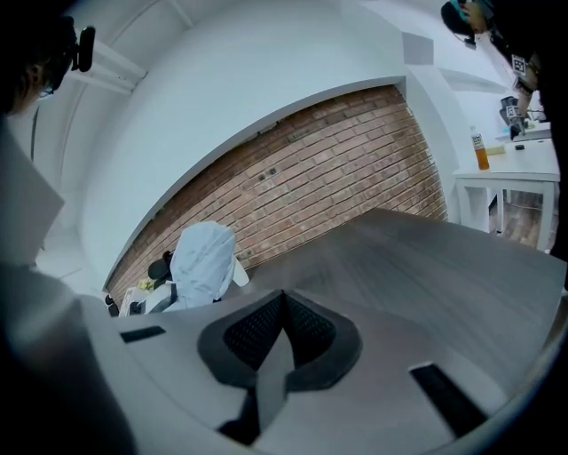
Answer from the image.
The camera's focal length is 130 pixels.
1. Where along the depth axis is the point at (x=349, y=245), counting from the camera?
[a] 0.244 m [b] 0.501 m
[b]
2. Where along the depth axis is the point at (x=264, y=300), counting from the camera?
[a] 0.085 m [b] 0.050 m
[a]
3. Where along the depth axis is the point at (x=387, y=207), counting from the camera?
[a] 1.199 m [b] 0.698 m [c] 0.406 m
[b]
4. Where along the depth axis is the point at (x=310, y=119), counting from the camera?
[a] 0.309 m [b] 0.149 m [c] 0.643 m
[c]
